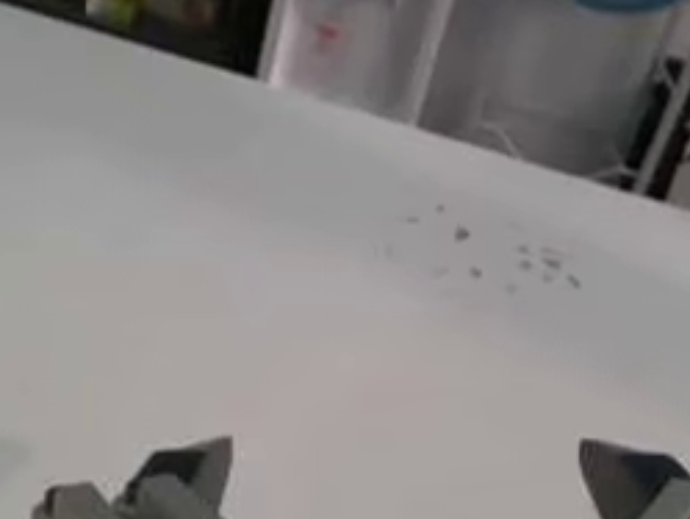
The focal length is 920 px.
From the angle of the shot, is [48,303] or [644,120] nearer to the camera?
[48,303]

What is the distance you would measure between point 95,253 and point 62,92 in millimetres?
183

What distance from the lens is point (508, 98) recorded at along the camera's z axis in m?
1.92

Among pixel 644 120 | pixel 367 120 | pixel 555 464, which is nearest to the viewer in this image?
pixel 555 464

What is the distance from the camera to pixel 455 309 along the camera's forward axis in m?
0.47

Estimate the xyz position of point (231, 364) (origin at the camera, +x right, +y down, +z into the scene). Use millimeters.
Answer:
(-47, 43, 380)

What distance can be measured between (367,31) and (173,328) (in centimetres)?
125.5

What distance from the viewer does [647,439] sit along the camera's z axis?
40.9 cm

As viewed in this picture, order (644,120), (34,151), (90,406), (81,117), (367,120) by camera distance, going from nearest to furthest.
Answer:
1. (90,406)
2. (34,151)
3. (81,117)
4. (367,120)
5. (644,120)

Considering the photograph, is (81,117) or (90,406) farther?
(81,117)

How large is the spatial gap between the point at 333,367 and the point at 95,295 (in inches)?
4.22

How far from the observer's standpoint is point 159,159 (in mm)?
523

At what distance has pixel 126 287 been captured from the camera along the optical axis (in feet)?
1.34

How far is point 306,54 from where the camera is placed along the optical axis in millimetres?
1598

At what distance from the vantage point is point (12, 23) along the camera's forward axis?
25.26 inches

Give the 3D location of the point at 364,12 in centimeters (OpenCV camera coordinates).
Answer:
(3.3, -41.8, 155.2)

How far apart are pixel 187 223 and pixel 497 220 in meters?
0.20

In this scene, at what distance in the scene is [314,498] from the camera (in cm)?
32.7

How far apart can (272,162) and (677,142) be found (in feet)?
4.63

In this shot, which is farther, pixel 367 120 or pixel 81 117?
pixel 367 120

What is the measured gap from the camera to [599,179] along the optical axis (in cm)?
188.6

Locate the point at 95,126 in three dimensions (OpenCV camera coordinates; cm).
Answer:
(-14.5, -7.8, 53.8)

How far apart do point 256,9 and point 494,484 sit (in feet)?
5.30
